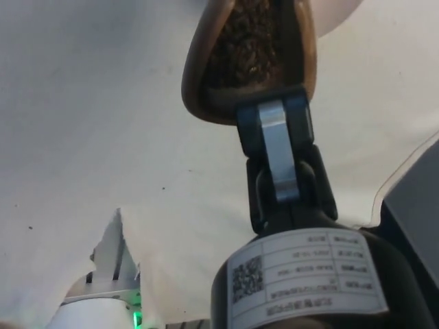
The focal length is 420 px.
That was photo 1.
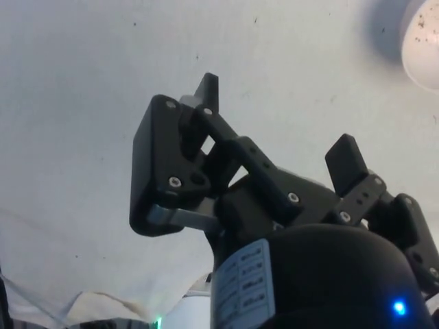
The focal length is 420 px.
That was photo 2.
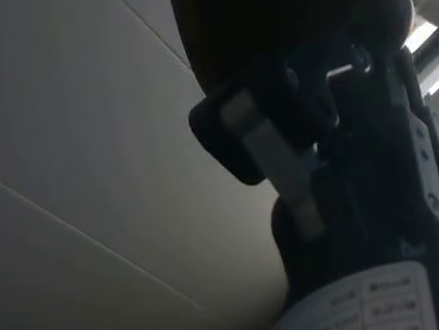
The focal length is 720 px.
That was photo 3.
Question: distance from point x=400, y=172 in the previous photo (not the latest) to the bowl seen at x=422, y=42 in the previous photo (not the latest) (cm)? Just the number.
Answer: 19.3

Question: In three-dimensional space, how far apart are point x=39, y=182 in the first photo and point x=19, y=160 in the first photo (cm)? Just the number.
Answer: 4.0

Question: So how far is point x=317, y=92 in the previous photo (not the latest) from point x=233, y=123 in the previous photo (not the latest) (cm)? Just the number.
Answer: 10.2

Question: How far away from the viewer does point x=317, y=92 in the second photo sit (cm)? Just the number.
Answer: 46.8

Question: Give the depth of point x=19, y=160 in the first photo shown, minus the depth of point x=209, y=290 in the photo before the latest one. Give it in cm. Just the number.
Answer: -31.3

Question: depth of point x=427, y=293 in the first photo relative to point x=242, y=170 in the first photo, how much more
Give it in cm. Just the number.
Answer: 78.7

